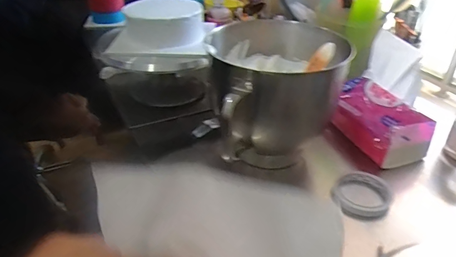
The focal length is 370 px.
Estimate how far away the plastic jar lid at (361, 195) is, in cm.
60.7
